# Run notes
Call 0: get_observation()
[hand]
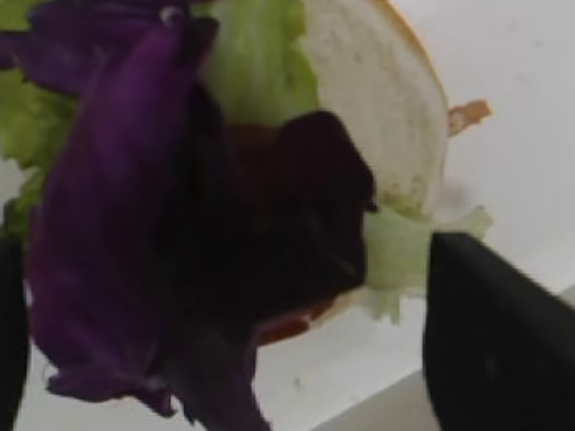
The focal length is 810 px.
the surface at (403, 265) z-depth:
7.1 inches.
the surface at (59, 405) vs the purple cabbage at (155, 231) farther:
The surface at (59, 405).
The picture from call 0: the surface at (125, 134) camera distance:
5.0 inches.
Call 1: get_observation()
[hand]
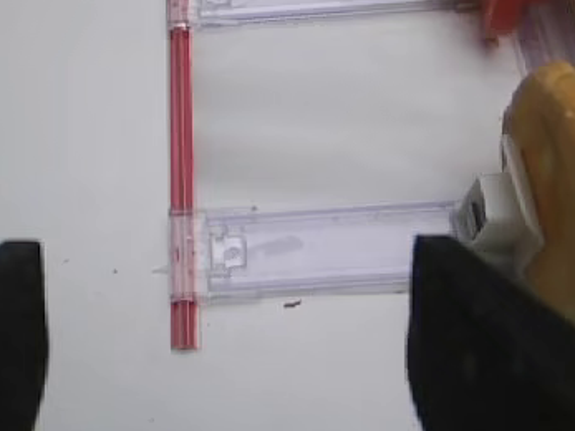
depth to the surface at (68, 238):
13.7 inches.
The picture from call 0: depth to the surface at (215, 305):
5.2 inches.
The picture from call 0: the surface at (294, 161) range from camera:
4.9 inches.
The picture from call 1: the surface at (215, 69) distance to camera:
15.0 inches.
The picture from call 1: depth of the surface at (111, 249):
13.6 inches.
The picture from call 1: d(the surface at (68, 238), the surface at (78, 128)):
2.1 inches.
